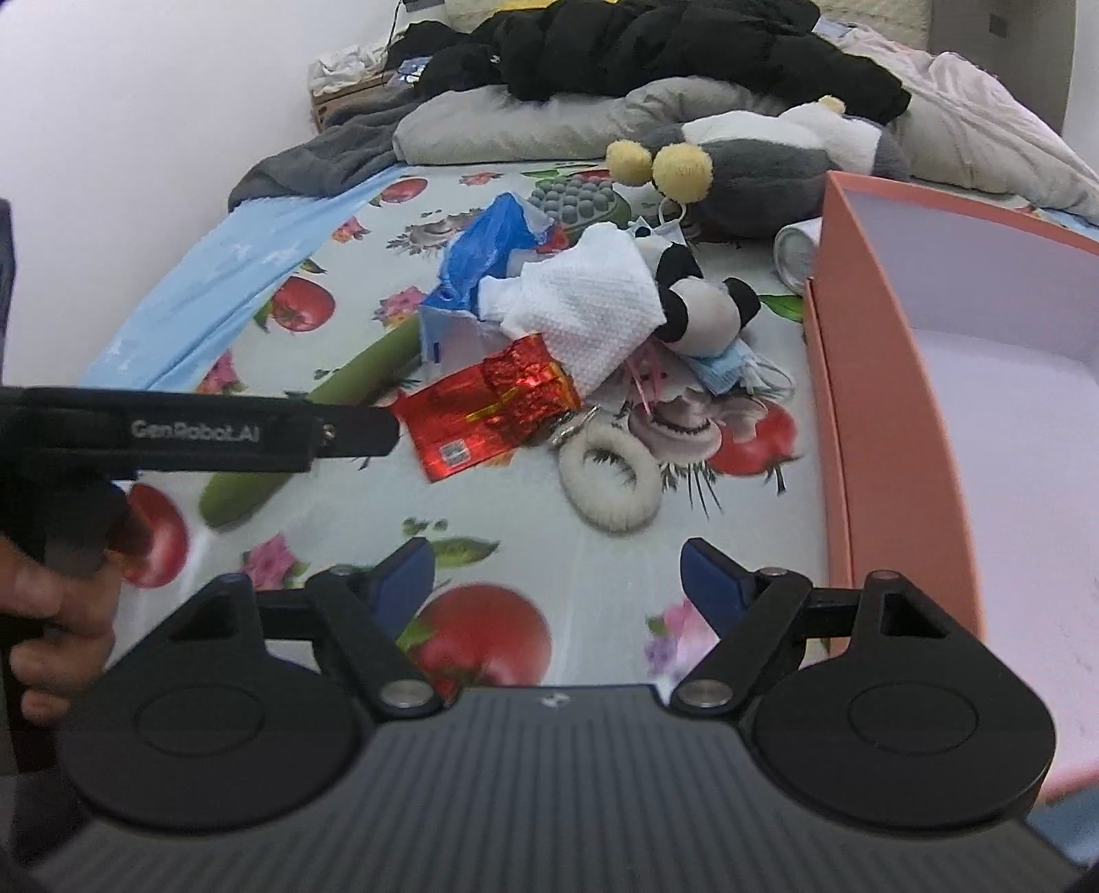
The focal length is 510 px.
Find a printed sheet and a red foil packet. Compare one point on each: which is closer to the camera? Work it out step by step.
Printed sheet: at (495, 550), depth ≈ 26.5 cm
Red foil packet: at (492, 406), depth ≈ 31.2 cm
Compare the depths: 26.5 < 31.2
Answer: printed sheet
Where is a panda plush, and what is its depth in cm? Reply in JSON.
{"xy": [701, 310], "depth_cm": 30.0}
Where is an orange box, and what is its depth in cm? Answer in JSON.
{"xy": [887, 440], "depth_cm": 17.5}
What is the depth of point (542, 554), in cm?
26.0
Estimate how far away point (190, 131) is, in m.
1.017
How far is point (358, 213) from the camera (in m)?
0.544
